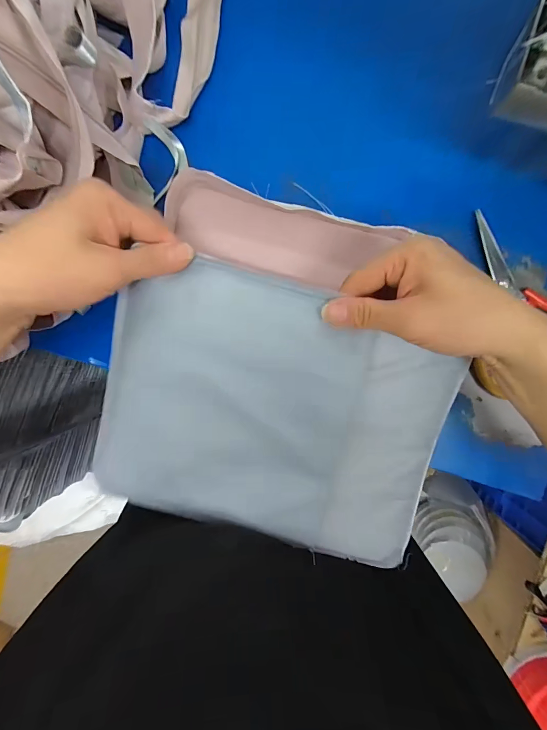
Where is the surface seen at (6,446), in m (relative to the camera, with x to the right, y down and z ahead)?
(-0.372, 0.114, 0.437)

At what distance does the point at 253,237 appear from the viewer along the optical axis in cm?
33.3

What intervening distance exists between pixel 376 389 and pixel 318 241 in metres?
0.162

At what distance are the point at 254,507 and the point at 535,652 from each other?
2.839 ft

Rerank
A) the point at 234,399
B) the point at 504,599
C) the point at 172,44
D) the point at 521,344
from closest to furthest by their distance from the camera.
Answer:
the point at 521,344 → the point at 234,399 → the point at 172,44 → the point at 504,599

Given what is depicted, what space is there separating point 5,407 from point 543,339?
0.570 metres

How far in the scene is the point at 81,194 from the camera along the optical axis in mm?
191

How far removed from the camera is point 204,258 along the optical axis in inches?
9.65

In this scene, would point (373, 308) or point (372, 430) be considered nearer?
point (373, 308)

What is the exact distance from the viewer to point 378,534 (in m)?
0.279

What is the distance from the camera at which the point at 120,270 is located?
21.1cm

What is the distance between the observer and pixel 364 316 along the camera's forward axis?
0.235 m

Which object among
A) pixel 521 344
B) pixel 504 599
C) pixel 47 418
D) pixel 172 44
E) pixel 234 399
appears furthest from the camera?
pixel 504 599

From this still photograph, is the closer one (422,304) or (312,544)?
(422,304)

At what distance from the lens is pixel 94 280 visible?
20.0cm

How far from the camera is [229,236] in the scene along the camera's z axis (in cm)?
33.3

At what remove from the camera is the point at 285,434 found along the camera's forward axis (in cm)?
28.1

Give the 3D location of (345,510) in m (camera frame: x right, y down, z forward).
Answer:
(0.064, 0.129, 0.277)

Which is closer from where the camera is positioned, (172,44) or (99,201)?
(99,201)

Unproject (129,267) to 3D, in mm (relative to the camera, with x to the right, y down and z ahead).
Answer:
(-99, -67, 215)

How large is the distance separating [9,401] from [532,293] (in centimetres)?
63.8

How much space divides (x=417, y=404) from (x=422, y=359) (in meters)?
0.042

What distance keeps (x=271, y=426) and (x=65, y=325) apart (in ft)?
0.938
